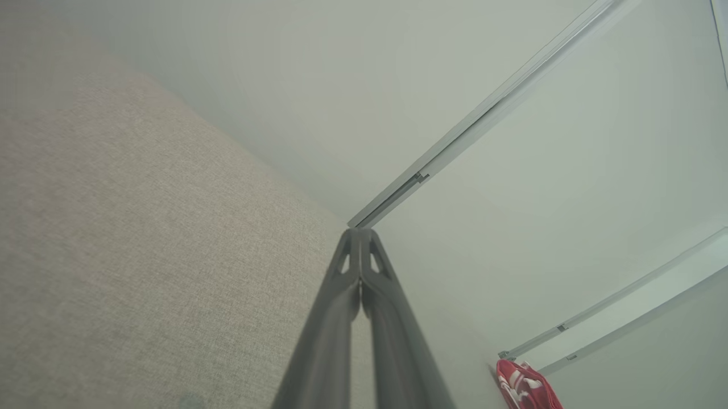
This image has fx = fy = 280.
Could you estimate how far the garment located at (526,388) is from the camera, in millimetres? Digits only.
456
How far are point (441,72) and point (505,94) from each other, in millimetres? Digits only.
172
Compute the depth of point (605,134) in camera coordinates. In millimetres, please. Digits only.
716
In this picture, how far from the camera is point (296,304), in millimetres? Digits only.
244
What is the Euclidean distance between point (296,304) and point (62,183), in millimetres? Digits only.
183
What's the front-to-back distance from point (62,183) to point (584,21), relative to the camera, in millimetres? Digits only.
400
